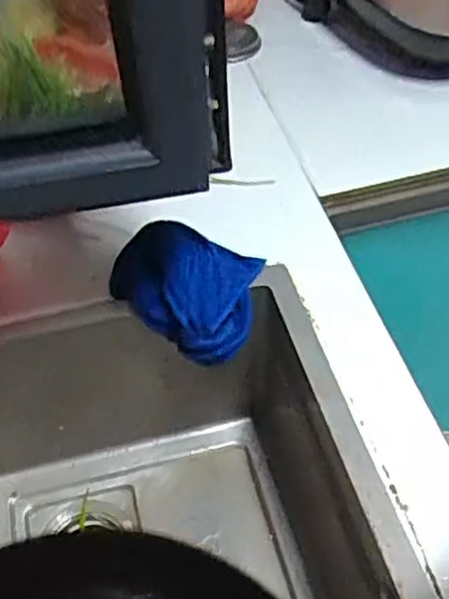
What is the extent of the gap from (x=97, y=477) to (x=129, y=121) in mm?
437

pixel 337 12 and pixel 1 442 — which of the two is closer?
pixel 1 442

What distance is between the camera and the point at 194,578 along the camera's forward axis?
1.131ft

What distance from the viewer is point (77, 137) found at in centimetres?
47.2

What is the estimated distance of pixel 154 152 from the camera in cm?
48.0

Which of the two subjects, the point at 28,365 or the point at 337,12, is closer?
the point at 28,365

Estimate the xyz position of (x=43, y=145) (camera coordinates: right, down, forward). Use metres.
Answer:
(-0.119, -0.096, 0.469)

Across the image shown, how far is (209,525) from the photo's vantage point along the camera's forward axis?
0.713 metres

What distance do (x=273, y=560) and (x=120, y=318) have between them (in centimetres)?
29.7

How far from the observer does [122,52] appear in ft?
1.468

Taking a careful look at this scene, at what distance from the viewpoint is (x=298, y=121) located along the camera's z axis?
98.4 centimetres

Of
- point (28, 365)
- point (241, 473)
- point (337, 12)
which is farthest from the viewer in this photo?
point (337, 12)

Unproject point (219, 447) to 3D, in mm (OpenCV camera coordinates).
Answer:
(-6, 175, 773)

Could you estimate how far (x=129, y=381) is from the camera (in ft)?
2.390

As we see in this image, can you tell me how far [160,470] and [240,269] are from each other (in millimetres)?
258

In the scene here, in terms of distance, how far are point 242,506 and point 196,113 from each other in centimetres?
42.0

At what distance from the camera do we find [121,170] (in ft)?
1.581

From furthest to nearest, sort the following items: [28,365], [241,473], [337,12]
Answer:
[337,12] → [241,473] → [28,365]

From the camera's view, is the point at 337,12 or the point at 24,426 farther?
the point at 337,12

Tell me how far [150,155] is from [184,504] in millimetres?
411

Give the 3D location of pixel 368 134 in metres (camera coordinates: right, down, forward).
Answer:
(0.193, -0.212, 0.990)

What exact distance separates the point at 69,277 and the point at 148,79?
30.3cm

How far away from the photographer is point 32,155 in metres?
0.469
